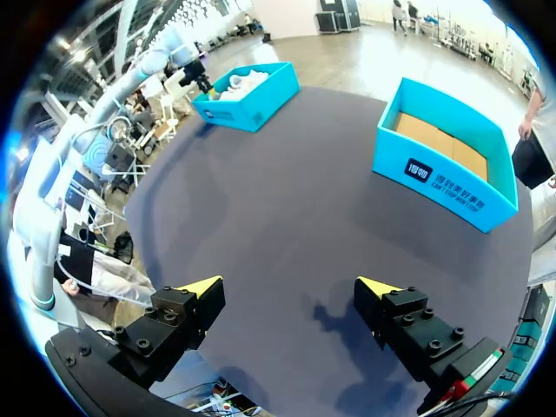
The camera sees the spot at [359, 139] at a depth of 0.461m.
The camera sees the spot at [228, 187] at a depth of 0.518m.
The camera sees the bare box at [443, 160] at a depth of 0.235m.
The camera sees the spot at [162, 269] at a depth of 0.472m.
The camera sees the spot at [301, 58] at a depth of 2.585m.
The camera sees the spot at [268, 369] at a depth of 0.291m.
